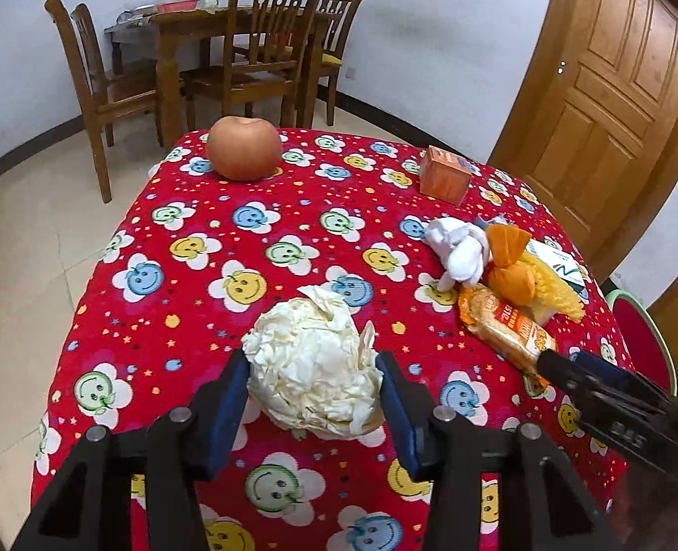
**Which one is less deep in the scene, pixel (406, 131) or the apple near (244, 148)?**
The apple near (244, 148)

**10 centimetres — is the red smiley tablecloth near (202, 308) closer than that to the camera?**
No

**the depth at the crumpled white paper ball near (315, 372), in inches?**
3.8 inches

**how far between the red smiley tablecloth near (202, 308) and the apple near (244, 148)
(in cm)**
15.4 centimetres

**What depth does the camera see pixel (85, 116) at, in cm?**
69.0 centimetres

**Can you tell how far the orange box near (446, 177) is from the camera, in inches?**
11.7 inches

